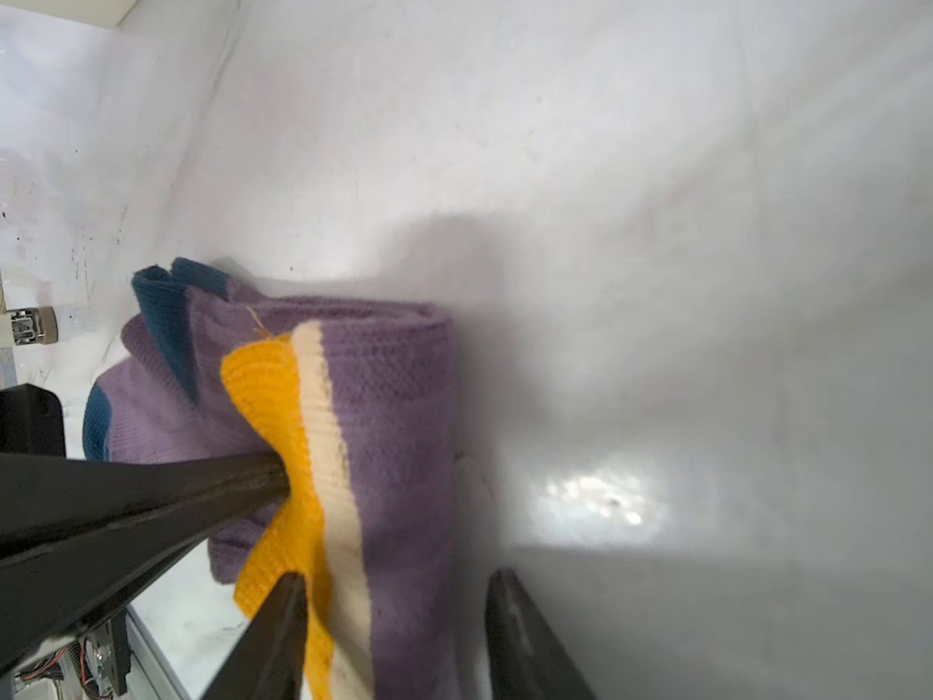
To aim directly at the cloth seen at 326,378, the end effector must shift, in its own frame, up.
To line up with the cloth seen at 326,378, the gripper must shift left.
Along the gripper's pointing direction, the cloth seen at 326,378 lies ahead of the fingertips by 0.2 inches.
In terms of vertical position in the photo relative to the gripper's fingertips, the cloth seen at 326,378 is further up.
